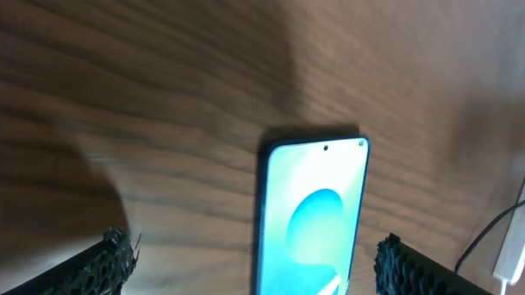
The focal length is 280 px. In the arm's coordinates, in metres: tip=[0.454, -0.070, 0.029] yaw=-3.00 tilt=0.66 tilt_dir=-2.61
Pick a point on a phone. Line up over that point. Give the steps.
Phone: pixel (312, 169)
Where the gripper would land: (206, 219)
Offset right in the picture ≈ 0.053 m
Offset up in the picture ≈ 0.017 m
Picture right, in the arm's axes = (cos(yaw), sin(yaw)) = (cos(-3.00), sin(-3.00)) = (-0.990, -0.141)
Picture up, in the arm's axes = (-sin(yaw), cos(yaw)) = (0.141, -0.990)
Move = offset right × picture right + offset up × picture up = 0.053 × (-0.990, -0.141) + 0.017 × (0.141, -0.990) = (-0.050, -0.024) m
Target = tip + move = (0.454, -0.070) + (-0.050, -0.024) = (0.404, -0.094) m
Distance to move = √((-0.050)² + (-0.024)²) = 0.055 m
Lined up before moving (within 0.02 m)? 0.055 ≥ 0.02, so no
